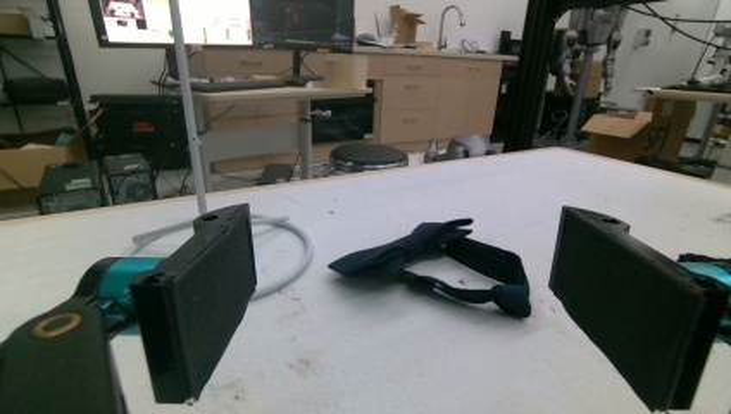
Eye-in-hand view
The surface at (x=204, y=111): more than 10 feet from the lens or not?
A: Yes
B: No

B

Identify the one closer to the camera: the surface at (x=609, y=80) or the surface at (x=288, y=249).
A: the surface at (x=288, y=249)
B: the surface at (x=609, y=80)

A

Less than 20 feet between the lens and the surface at (x=102, y=81)?
A: No
B: Yes

B

Say the depth of the surface at (x=673, y=102).
A: 6.3 feet
B: 12.1 feet

A

hey which is further back, the surface at (x=671, y=169) or the surface at (x=419, y=337)
A: the surface at (x=671, y=169)
B: the surface at (x=419, y=337)

A

Find the real distance, not the image one, between the surface at (x=102, y=81) and the surface at (x=609, y=80).
A: 6.4 feet
B: 13.0 feet

B

What is the true 3D distance from the surface at (x=673, y=102) to the surface at (x=204, y=111)?
A: 8.8 feet
B: 4.0 feet
C: 5.9 feet

A

What is the direct line distance between the surface at (x=419, y=337) and the surface at (x=288, y=249)?
A: 0.3 feet
B: 0.7 feet
C: 0.4 feet

C

